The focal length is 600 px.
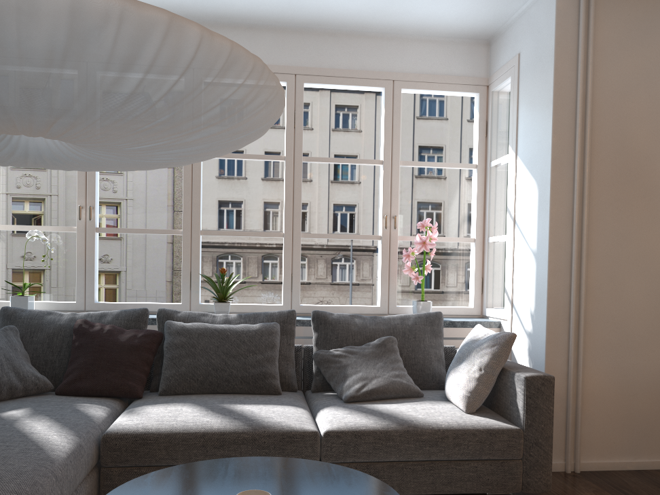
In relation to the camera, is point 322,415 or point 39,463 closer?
point 39,463

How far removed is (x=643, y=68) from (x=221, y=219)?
57.3 meters

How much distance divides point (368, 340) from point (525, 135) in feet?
5.25

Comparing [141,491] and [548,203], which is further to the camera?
[548,203]

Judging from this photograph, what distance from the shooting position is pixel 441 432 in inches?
107

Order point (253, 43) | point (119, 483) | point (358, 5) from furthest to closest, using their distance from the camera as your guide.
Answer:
point (253, 43) > point (358, 5) > point (119, 483)

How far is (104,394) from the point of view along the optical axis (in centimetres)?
308

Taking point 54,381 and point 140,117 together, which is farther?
point 54,381

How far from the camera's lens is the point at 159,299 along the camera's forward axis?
2284 inches

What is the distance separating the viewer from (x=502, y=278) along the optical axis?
28.1 metres

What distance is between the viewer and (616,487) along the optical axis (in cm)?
311

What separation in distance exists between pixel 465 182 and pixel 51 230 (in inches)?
2028

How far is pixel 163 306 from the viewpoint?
4046 millimetres

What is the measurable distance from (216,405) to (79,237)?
175 cm

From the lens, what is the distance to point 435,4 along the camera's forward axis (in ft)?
12.6

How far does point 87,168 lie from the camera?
2040 mm

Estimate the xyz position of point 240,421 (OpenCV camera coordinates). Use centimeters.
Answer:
(-41, 79, 269)

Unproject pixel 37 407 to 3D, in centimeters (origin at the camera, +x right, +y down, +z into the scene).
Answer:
(-139, 76, 280)

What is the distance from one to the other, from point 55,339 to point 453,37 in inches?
129

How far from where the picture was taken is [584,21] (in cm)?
345

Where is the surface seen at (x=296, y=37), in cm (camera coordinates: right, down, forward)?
(-23, -144, 424)

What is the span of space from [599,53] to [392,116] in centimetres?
137

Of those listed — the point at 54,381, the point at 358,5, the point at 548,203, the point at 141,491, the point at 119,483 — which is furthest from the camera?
the point at 358,5
